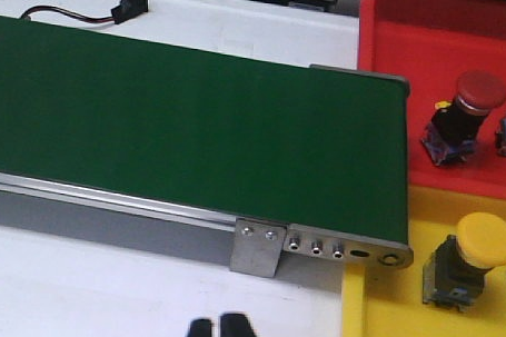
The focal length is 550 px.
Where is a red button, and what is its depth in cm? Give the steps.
Location: (480, 89)
Edges: (457, 90), (505, 90)
Span in the image = 505 - 457 = 48 px
Physical span ~ 3.5 cm
Depth = focal length * physical span / span in the image = 550 * 3.5 / 48 = 40.1 cm
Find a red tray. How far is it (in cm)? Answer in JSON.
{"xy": [426, 36], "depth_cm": 56.5}
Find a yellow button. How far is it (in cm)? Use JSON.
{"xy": [488, 244], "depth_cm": 33.5}
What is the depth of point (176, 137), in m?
0.384
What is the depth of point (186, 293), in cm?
39.6
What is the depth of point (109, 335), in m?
0.375
